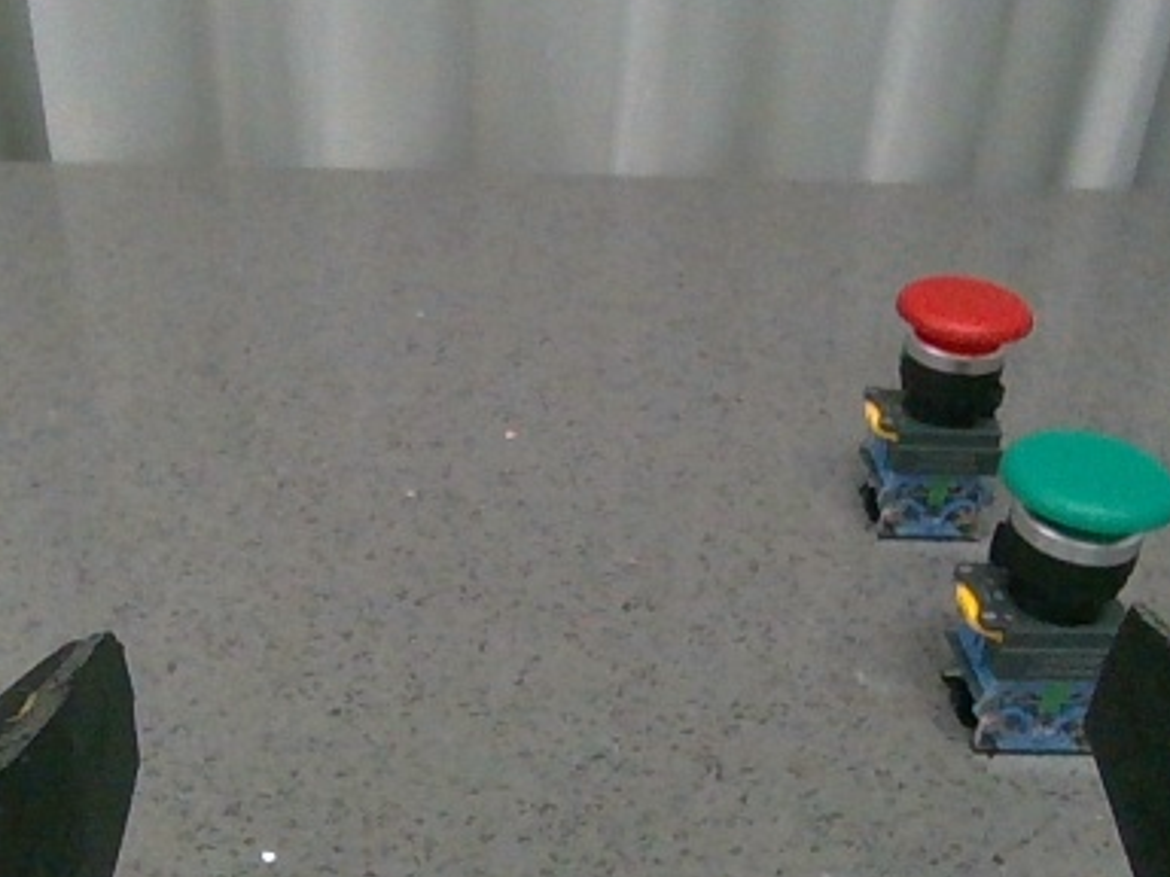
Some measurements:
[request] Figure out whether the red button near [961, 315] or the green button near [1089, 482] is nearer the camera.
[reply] The green button is nearer the lens.
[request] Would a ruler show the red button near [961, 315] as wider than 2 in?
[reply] no
